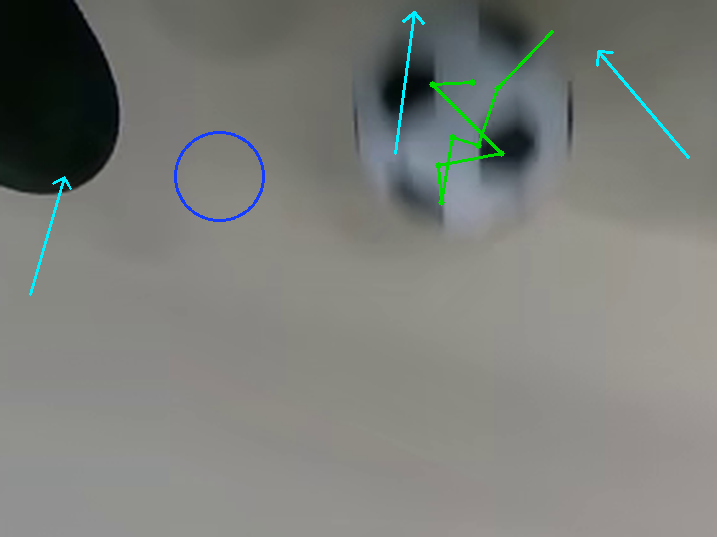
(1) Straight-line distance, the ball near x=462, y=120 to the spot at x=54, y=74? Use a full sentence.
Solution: As the crow flies, the ball near x=462, y=120 to the spot at x=54, y=74 is 0.037 meters.
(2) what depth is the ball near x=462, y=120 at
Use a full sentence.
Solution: Relative to the camera, the ball near x=462, y=120 sits at a depth of 0.093 meters.
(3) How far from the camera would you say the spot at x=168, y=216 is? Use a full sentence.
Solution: The z-distance from the camera to the spot at x=168, y=216 is 0.116 meters.
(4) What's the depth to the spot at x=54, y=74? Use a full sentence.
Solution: Looking through the camera, the spot at x=54, y=74 is about 0.092 meters away.
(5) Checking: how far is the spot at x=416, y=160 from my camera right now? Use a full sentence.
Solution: The spot at x=416, y=160 is at a depth of 0.097 meters.
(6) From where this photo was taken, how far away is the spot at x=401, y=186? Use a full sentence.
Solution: The distance between the lens and the spot at x=401, y=186 is 0.101 meters.
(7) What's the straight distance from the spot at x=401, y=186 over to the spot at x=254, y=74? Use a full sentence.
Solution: distance from the spot at x=401, y=186 to the spot at x=254, y=74 is roughly 0.019 meters
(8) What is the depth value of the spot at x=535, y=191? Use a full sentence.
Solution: The spot at x=535, y=191 lies at roughly 0.104 meters from the camera.
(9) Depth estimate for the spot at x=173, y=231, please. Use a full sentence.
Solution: The photo places the spot at x=173, y=231 at a depth of 0.118 meters.
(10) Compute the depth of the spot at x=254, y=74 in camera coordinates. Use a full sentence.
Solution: The distance from the camera to the spot at x=254, y=74 comes out to 0.102 meters.
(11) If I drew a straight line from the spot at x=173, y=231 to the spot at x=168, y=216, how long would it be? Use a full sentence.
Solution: Measured in 3D, the distance from the spot at x=173, y=231 to the spot at x=168, y=216 is 0.002 meters.
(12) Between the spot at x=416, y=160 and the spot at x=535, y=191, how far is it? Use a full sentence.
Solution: The real-world distance between the spot at x=535, y=191 and the spot at x=416, y=160 is approximately 0.015 meters.
